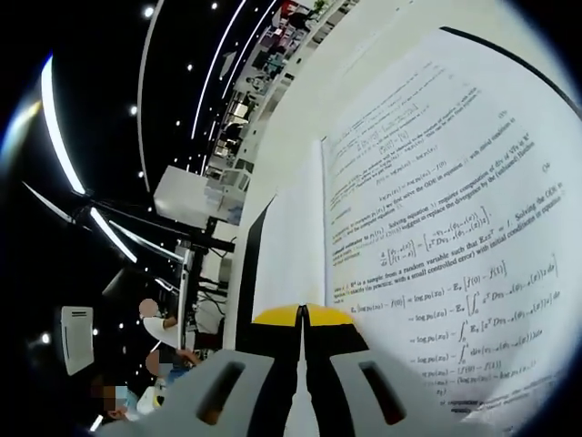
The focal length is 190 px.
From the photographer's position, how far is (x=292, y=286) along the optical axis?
0.17 meters

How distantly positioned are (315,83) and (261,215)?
0.32 meters

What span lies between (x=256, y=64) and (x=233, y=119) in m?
1.84

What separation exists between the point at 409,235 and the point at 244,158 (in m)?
2.91

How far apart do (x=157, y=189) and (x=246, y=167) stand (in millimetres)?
2662

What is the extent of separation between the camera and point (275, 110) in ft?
2.60

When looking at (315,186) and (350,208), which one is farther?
(315,186)

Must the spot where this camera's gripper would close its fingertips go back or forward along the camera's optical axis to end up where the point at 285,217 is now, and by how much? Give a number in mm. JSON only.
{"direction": "forward", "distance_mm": 117}

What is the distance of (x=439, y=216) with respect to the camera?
6.5 cm

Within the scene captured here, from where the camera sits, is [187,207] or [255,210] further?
[187,207]

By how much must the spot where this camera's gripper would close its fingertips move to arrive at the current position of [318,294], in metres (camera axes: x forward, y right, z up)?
(0.002, 0.010, 0.012)

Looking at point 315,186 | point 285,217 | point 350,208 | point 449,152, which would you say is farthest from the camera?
point 285,217

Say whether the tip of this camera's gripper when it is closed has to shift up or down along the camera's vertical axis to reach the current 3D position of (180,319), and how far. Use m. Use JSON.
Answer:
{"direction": "down", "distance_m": 0.176}

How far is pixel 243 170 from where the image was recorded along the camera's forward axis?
2916 mm

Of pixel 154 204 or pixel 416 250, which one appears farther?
pixel 154 204

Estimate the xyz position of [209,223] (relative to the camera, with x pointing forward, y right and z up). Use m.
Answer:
(4.406, -2.217, -0.019)

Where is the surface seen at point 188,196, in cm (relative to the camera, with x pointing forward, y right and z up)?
(393.4, -257.8, 62.0)

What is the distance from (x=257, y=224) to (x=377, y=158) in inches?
11.94

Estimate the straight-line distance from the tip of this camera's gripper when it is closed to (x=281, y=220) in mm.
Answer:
144

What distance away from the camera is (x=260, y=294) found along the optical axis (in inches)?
9.82

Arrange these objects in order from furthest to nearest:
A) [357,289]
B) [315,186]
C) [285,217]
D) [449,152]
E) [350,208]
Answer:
[285,217]
[315,186]
[350,208]
[357,289]
[449,152]

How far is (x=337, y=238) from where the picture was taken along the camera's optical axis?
0.13 metres

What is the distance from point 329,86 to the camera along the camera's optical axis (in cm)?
26.4

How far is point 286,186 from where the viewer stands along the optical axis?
10.80 inches

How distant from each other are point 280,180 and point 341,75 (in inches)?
8.42

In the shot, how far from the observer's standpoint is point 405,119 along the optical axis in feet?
0.31

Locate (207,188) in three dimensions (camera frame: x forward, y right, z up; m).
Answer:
(3.483, -1.817, 0.674)
